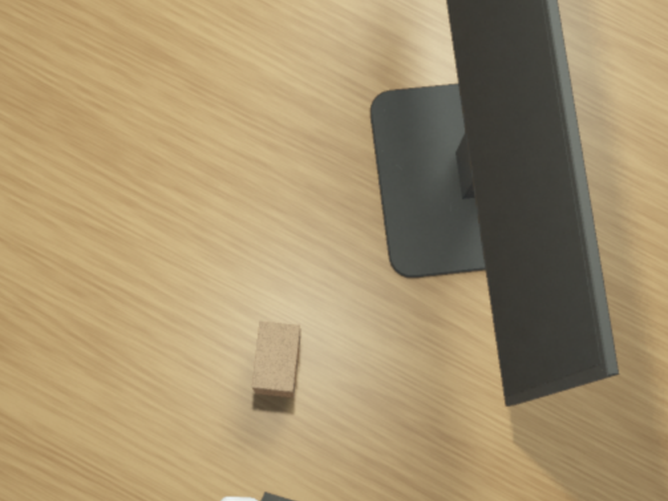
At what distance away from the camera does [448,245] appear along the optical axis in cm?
110.2

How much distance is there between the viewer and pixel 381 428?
1066 mm

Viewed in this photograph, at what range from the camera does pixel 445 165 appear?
1122 millimetres

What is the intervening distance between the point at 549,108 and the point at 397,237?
420mm

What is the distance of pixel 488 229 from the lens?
945 mm

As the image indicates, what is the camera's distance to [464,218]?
111.0cm

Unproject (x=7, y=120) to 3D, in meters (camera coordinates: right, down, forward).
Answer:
(-0.368, -0.146, 1.130)

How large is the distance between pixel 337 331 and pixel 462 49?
0.330 meters

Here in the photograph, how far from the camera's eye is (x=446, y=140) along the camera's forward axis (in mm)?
1129

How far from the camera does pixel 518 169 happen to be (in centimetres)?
80.3

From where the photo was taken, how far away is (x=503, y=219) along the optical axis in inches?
34.39

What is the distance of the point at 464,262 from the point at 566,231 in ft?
1.357

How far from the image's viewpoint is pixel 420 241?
1.103 meters

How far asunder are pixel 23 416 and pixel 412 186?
1.621 feet

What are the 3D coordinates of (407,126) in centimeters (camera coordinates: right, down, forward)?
(8.3, -14.0, 113.1)

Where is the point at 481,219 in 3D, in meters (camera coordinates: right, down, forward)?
(0.145, -0.030, 0.971)
